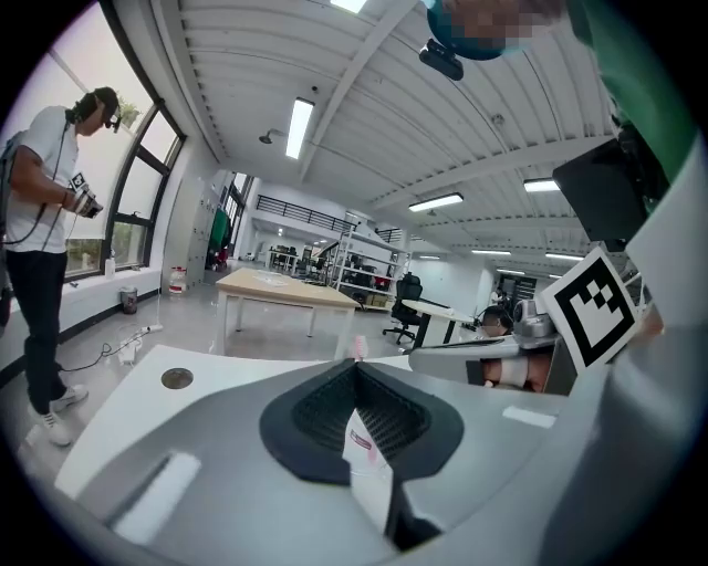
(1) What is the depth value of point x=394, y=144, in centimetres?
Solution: ~191.5cm.
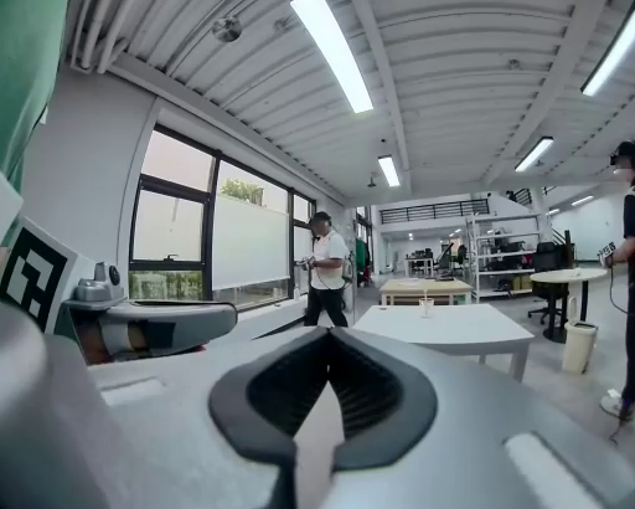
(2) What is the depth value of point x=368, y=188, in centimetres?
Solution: ~440.8cm.
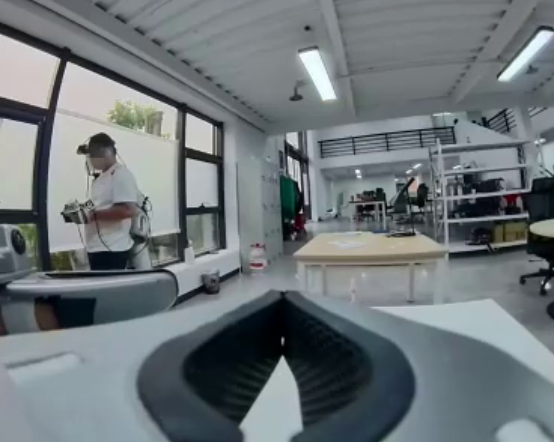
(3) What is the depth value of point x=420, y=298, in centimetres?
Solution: ~211.0cm.
